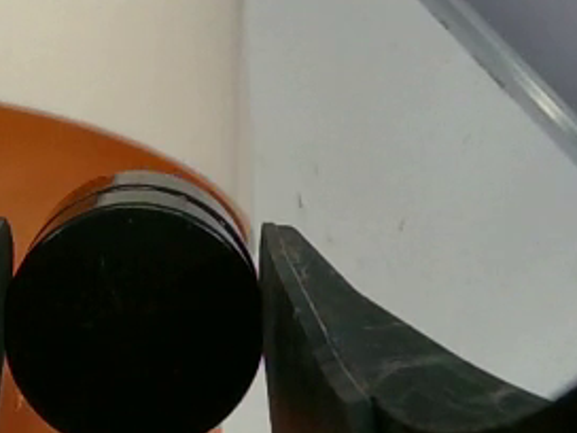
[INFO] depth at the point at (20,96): 182 mm.
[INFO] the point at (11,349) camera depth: 135 mm.
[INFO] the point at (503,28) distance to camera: 604 mm.
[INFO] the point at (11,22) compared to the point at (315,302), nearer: The point at (315,302).
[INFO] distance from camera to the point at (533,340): 487 mm.
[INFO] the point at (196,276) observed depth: 137 mm.
